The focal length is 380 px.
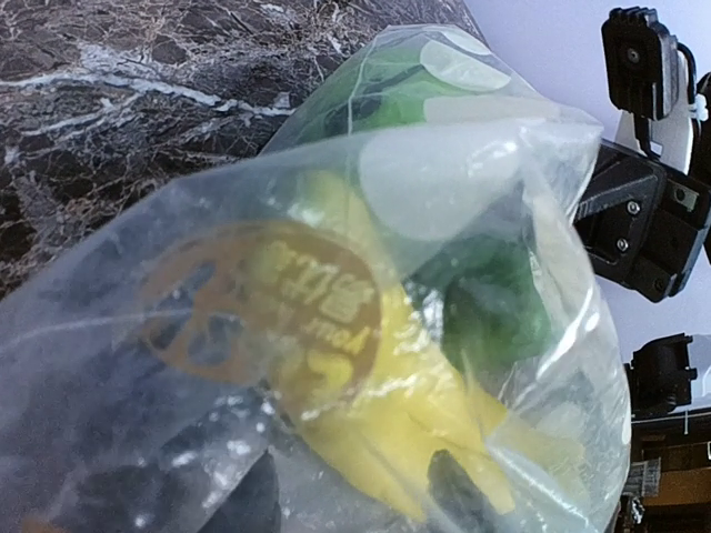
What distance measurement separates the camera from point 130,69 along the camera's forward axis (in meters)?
0.12

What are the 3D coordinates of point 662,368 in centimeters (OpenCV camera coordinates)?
(36.9, 11.6, 32.6)

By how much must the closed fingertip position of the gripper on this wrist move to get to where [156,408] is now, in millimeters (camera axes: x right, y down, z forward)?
(-58, -13, 5)

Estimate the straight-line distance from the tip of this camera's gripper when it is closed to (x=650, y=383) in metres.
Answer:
0.43

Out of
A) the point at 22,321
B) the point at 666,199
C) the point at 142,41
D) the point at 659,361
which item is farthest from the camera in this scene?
the point at 659,361

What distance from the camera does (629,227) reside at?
0.512 ft

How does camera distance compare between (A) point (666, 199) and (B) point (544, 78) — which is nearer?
(A) point (666, 199)

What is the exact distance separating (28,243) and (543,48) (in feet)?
2.20

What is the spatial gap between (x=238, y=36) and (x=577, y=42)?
0.56m

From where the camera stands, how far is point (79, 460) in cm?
8.2

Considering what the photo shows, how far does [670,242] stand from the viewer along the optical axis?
5.89 inches

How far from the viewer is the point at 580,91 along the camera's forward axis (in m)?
0.48

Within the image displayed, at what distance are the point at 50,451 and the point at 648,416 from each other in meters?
0.52

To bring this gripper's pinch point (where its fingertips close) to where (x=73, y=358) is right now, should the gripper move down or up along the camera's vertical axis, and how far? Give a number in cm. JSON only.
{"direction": "up", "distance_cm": 2.8}

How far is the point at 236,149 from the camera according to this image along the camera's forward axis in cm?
14.5

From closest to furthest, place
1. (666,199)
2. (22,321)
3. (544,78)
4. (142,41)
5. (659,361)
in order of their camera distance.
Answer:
1. (22,321)
2. (142,41)
3. (666,199)
4. (659,361)
5. (544,78)

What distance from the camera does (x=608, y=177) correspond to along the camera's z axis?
149 mm

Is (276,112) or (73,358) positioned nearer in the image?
(73,358)

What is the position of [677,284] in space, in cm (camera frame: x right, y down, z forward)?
(18.0, 0.9, 15.3)

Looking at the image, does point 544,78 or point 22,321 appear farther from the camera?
point 544,78

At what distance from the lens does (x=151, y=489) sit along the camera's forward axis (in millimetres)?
90

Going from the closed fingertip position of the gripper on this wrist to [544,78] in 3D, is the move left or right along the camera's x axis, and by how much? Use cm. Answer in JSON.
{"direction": "right", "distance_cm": 31.8}

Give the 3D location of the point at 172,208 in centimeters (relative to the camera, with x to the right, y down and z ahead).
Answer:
(-5.8, -2.0, 11.7)

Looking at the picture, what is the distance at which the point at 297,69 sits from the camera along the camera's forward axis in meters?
0.18

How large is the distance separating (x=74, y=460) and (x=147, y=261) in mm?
66

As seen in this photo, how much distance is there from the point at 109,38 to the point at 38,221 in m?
0.08

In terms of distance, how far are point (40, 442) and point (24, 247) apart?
5.7 centimetres
